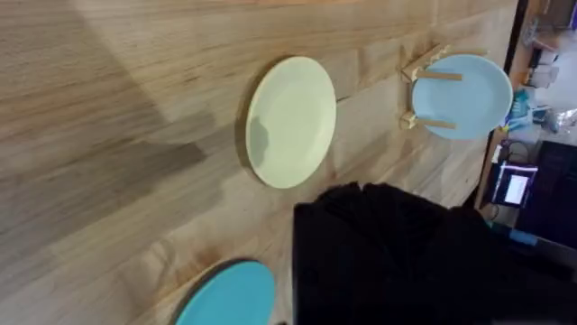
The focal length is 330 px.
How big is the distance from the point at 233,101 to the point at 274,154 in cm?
6.7

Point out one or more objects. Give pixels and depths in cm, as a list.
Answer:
- cream plate (290,121): 29.2 cm
- turquoise plate (229,296): 28.3 cm

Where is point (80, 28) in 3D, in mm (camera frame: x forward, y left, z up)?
(162, 101, 68)

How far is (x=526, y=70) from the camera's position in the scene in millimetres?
1866

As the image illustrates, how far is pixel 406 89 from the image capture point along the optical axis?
450 millimetres

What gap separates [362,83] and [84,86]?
0.912ft

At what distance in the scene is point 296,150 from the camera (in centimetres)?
30.9

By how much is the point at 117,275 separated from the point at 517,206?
8.386 feet

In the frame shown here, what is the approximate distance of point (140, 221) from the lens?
0.210 metres

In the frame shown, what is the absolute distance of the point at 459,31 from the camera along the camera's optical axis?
0.545 meters

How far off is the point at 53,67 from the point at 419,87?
0.408m

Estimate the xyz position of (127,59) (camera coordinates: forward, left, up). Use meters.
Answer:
(0.181, 0.087, 0.059)

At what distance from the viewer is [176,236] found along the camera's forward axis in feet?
0.768

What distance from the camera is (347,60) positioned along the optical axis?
333mm

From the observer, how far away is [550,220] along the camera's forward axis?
2.076m

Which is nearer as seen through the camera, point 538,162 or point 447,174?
point 447,174

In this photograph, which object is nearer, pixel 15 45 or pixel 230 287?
pixel 15 45

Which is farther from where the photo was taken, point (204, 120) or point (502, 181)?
point (502, 181)
